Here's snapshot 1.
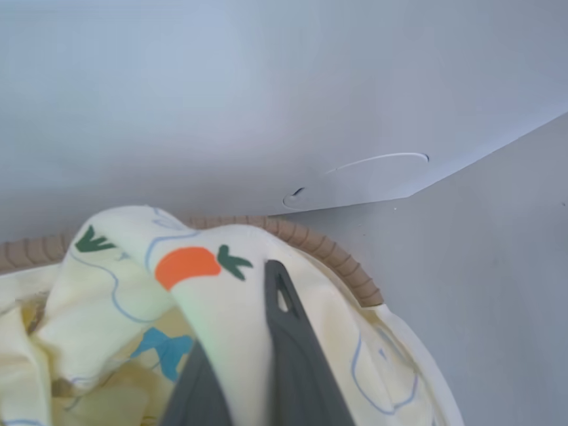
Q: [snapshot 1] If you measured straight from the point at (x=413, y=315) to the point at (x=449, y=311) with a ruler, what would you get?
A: ~4.8 centimeters
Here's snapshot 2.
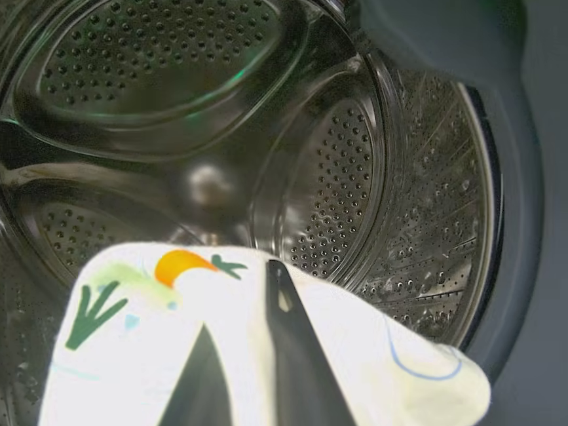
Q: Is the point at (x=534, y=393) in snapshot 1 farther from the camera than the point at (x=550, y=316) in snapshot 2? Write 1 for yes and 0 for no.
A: 1
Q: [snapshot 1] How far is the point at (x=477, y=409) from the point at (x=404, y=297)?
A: ~13.7 centimeters
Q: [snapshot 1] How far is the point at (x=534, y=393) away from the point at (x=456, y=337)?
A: ~12.3 centimeters
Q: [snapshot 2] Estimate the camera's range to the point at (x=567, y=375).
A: ~12.6 centimeters
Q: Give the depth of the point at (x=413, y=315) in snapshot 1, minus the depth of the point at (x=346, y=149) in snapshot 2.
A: -9.6 centimeters
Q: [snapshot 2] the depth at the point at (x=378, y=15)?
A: ~9.5 centimeters
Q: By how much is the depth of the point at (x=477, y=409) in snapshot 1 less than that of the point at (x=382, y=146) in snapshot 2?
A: 9.0 centimeters
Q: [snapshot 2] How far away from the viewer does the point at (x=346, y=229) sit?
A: ~47.1 centimeters
